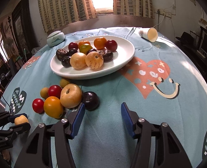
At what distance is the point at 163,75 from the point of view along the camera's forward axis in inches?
6.37

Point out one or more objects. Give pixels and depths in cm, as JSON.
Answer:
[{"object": "dark plum", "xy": [90, 101], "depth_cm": 12.8}, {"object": "plate", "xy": [121, 58], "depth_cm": 21.7}, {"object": "tipped cup", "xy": [148, 34], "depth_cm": 27.9}]

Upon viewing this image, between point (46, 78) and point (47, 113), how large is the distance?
14.4cm

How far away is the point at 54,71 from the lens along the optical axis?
16.6 centimetres

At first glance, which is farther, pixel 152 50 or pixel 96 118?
pixel 152 50

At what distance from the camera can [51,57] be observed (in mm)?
317

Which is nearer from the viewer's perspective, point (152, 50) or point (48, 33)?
point (152, 50)

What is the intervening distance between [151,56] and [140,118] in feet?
0.719

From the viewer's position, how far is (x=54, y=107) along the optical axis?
0.117m

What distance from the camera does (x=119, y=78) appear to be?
6.96 inches

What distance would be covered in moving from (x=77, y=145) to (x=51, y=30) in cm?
152.8

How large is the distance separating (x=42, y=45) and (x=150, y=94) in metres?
1.782

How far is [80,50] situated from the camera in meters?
0.234

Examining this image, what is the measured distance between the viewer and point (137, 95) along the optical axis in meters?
0.143

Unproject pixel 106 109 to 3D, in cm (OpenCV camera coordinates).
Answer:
(0.6, 4.2, 13.5)

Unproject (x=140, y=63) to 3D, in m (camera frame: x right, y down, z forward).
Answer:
(0.099, -0.055, 0.202)

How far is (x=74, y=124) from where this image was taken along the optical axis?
2.94 inches

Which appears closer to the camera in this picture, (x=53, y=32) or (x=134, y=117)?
(x=134, y=117)
